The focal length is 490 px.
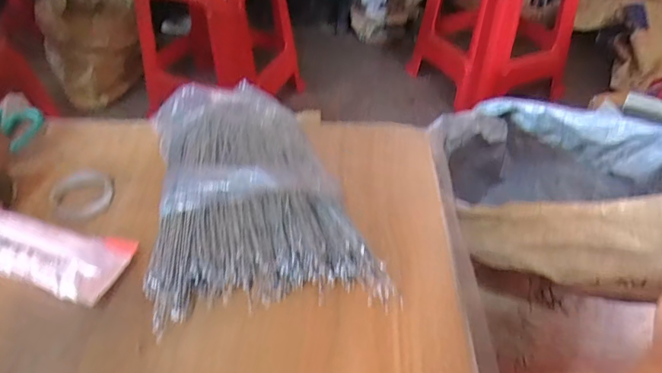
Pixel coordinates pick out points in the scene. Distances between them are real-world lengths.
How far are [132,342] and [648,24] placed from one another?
1843 mm

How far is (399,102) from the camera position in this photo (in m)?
1.771

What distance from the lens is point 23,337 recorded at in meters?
0.310

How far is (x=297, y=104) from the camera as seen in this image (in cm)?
171.4

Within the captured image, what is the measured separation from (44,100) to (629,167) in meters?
1.063

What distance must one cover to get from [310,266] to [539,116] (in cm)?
47.0

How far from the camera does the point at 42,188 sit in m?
0.413

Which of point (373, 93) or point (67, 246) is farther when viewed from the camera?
point (373, 93)

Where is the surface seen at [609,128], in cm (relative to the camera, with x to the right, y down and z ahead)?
(35.2, -7.4, 61.6)

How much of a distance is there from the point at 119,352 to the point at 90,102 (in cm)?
151.0

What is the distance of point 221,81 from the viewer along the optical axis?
1.470 meters

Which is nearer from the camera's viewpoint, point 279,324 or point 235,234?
point 279,324

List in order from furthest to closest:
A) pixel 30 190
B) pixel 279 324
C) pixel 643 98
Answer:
pixel 643 98 > pixel 30 190 > pixel 279 324

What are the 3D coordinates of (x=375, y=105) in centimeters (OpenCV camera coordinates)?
(16.2, -29.5, 177.7)

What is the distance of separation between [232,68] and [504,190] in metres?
0.933

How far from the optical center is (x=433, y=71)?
1695 millimetres

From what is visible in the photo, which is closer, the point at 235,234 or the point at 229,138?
the point at 235,234

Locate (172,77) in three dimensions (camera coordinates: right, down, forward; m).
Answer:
(-0.447, -0.308, 1.375)

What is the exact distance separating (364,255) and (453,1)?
82.87 inches

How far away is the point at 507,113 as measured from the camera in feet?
2.313

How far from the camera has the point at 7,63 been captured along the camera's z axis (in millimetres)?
942

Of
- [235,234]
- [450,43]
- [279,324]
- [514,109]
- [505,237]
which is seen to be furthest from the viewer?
[450,43]

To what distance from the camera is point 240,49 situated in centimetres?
143.4
